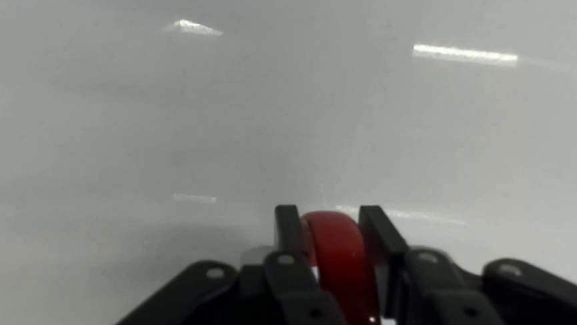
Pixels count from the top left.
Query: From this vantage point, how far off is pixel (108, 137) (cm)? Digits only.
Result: 20.4
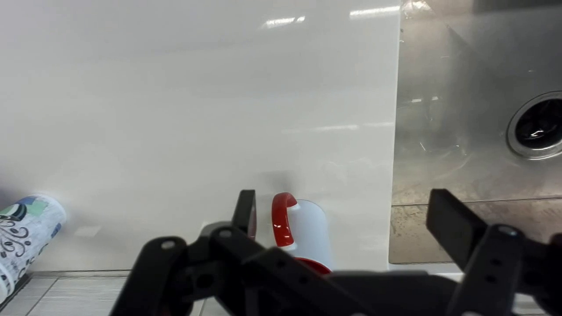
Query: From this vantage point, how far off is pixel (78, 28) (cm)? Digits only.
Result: 33.6
